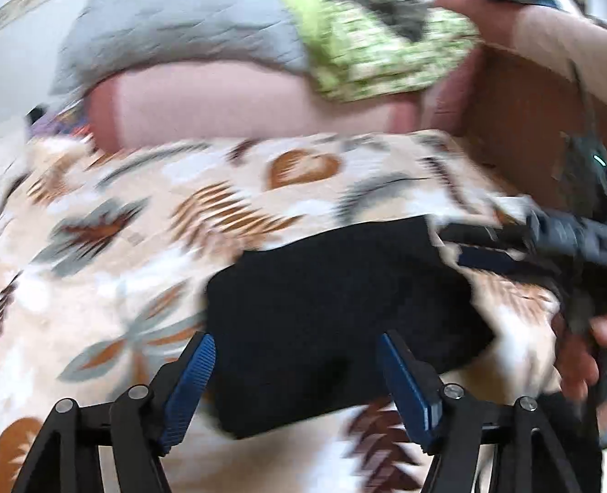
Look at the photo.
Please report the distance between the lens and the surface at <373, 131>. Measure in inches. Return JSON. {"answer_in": 25.1}
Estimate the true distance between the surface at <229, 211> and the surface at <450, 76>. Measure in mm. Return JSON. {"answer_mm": 688}
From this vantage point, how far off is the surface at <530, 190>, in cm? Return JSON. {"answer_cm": 49.9}
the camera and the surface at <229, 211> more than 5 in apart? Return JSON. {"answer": true}
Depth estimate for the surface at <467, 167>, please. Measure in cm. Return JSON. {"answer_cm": 56.1}
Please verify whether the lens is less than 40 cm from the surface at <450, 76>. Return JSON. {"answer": false}
